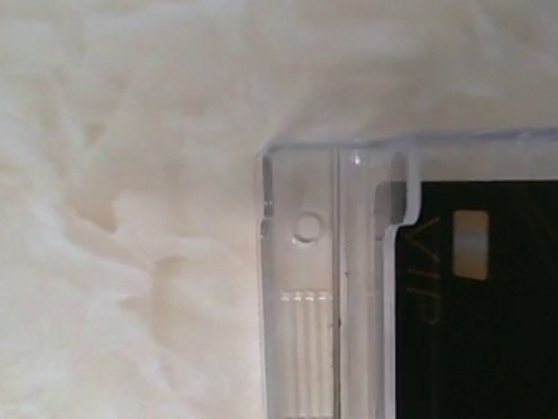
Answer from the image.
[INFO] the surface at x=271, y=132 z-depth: 153mm
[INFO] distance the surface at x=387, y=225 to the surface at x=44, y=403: 94mm
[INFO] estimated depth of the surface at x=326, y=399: 154mm
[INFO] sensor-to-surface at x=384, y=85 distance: 151mm
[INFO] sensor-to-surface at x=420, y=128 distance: 150mm
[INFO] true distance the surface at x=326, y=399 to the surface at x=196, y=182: 60mm
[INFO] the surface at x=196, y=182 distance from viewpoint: 155mm
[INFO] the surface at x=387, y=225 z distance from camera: 150mm
